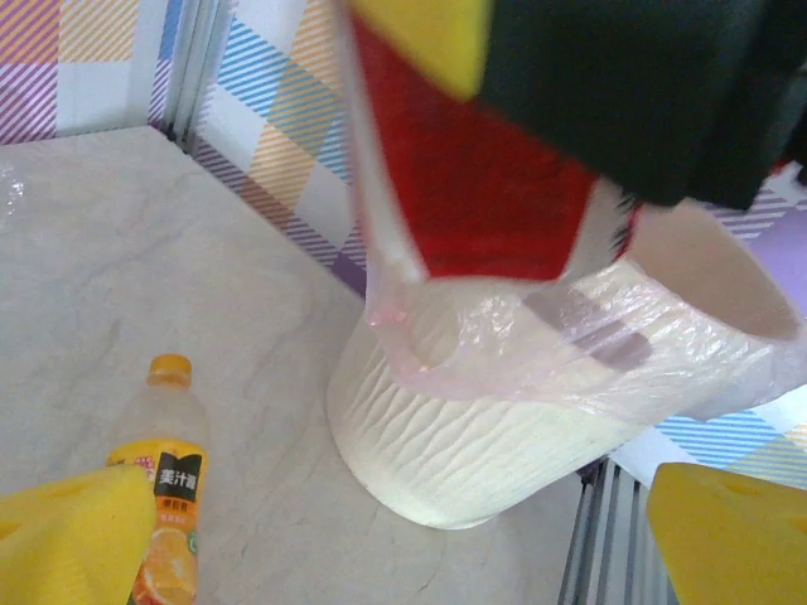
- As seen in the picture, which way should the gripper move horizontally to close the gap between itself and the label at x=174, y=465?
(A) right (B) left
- (B) left
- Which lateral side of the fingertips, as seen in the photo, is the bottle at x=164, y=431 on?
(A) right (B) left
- (B) left
